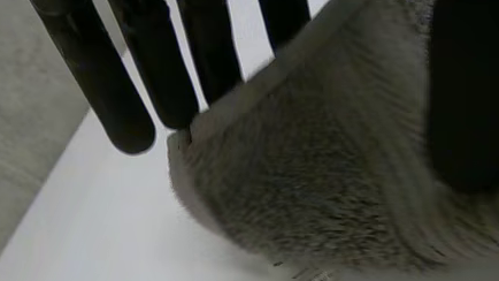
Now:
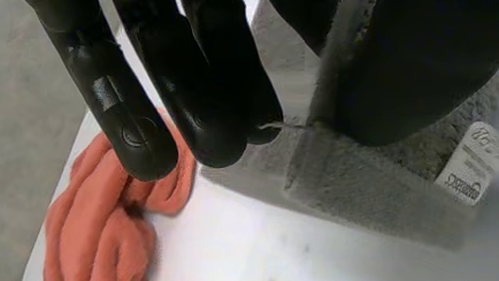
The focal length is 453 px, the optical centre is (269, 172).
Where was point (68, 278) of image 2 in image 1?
out of view
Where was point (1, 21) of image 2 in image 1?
out of view
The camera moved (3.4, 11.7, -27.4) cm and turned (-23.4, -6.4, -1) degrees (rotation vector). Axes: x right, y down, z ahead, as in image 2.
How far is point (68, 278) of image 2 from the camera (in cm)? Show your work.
Same point in image 1: out of view, so can't triangulate
Estimated depth ≈ 41.8 cm
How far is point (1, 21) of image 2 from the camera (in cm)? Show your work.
Same point in image 1: out of view, so can't triangulate
Estimated depth ≈ 66.8 cm
